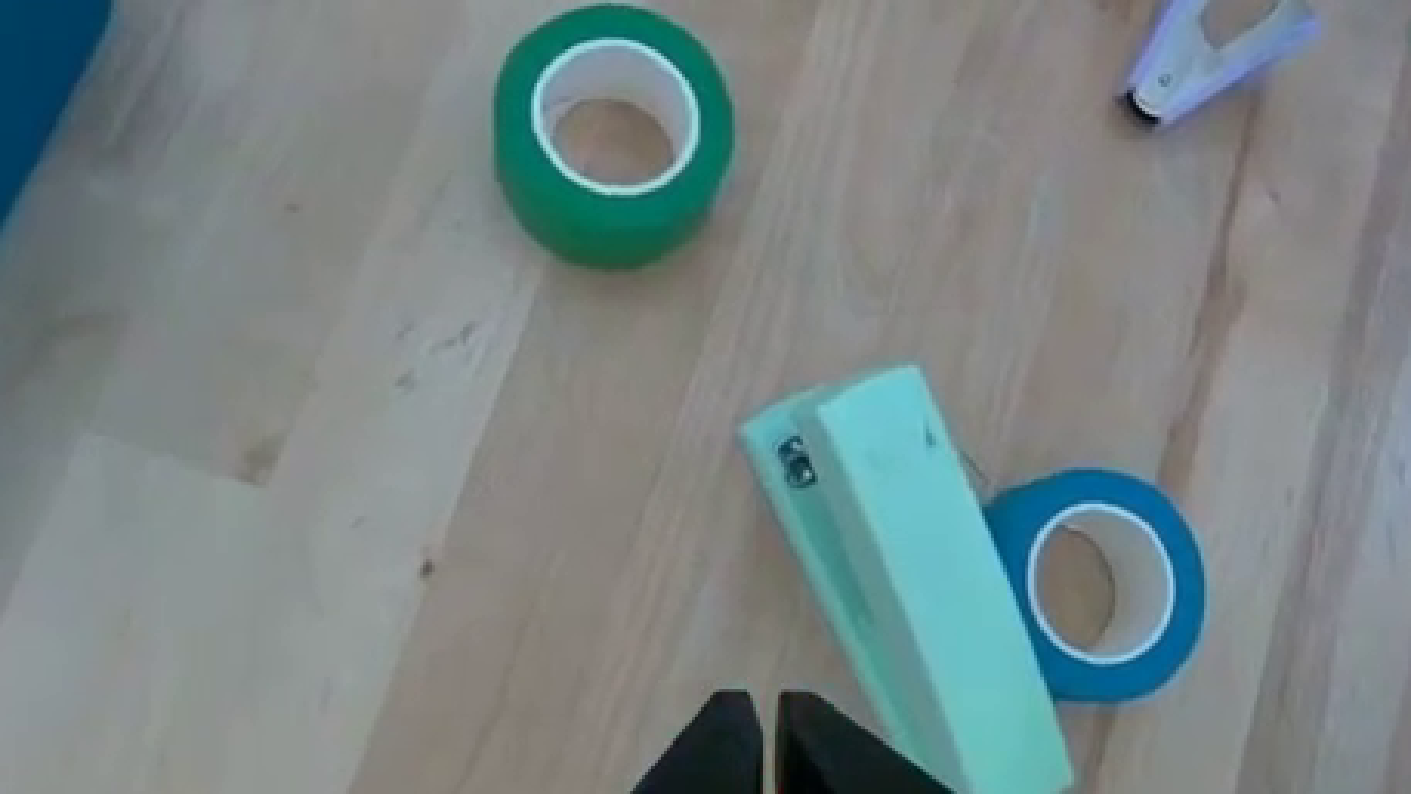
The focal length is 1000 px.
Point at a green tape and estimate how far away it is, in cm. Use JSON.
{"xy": [609, 50], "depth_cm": 25.7}
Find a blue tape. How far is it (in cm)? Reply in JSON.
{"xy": [1088, 498], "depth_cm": 26.1}
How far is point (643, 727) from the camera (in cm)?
26.2
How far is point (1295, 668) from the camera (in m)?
0.292
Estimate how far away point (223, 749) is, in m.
0.245
